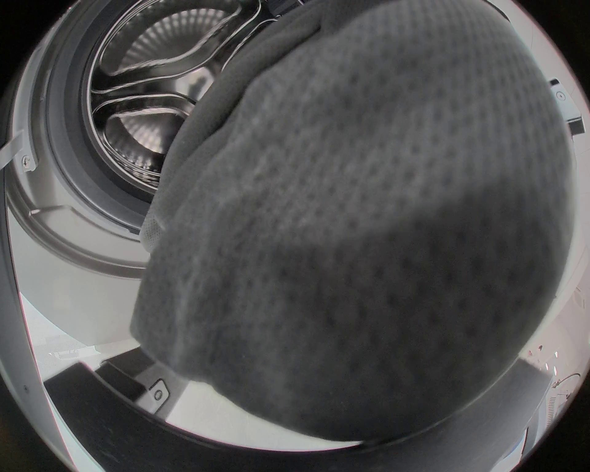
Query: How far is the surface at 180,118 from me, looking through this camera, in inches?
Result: 10.0 in.
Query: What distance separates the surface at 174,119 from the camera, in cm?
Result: 24.8 cm.
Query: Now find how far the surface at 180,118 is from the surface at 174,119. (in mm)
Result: 13 mm.
